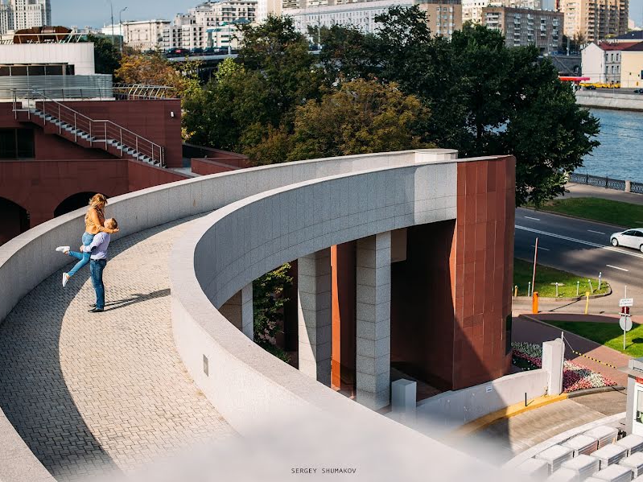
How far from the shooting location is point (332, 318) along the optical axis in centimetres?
3287

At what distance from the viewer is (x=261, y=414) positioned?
10790mm

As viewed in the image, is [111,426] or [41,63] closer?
[111,426]

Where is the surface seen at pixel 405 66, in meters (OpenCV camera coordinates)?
(4.54, -9.38, 52.24)

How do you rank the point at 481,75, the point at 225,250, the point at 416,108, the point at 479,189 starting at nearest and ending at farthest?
the point at 225,250, the point at 479,189, the point at 416,108, the point at 481,75

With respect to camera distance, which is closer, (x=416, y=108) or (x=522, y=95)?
(x=416, y=108)

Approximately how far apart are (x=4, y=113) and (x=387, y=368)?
24173mm

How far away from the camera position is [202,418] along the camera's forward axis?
11.9 meters

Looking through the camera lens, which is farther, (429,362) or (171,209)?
(429,362)

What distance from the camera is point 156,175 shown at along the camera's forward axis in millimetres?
36419

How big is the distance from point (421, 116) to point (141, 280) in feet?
95.3

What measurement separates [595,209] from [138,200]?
5378cm

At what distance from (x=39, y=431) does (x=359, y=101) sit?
3534 centimetres

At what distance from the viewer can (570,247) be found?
59.3 meters

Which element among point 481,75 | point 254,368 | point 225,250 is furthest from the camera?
point 481,75

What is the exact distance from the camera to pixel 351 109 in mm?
44091

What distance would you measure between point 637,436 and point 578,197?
52.7m

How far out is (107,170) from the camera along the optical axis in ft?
129

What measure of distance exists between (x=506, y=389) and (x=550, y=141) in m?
24.1

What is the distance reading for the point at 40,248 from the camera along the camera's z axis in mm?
18699

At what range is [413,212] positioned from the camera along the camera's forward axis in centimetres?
2920

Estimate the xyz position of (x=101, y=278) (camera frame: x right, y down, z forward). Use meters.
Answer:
(-3.70, 0.64, 16.40)

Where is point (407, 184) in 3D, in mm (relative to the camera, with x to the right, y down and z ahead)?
(2542, -1663, 28714)
